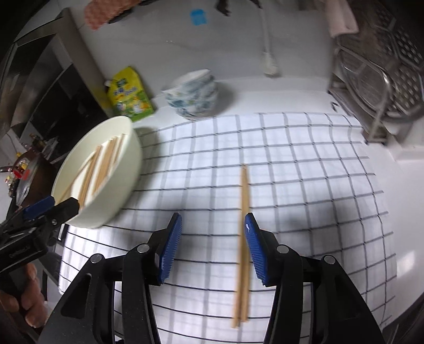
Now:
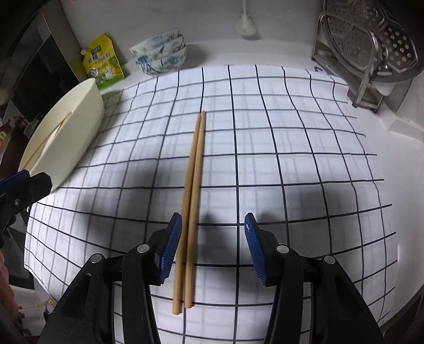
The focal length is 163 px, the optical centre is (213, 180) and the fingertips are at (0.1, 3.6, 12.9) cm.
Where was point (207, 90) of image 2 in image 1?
[243, 140]
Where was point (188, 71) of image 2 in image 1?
[224, 119]
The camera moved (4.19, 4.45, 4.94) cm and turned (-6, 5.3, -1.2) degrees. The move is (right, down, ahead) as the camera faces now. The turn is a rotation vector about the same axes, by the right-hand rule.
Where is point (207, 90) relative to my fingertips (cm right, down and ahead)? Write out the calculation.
In image 1: (243, 140)
Lens distortion: too large to triangulate
Depth ≈ 24.3 cm
Right of the camera ≈ -0.9 cm
Down from the camera ≈ -15.0 cm
From the fingertips = (right, down, depth) - fingertips = (-0.9, -15.0, 24.3) - (0.1, 3.6, 12.9) = (-1.0, -18.6, 11.4) cm
Between the fingers? no
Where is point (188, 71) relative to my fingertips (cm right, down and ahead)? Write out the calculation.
In image 1: (224, 119)
Lens distortion: too large to triangulate
Depth ≈ 24.8 cm
Right of the camera ≈ -4.5 cm
Down from the camera ≈ -20.0 cm
From the fingertips = (right, down, depth) - fingertips = (-4.5, -20.0, 24.8) - (0.1, 3.6, 12.9) = (-4.6, -23.6, 11.9) cm
Between the fingers? no
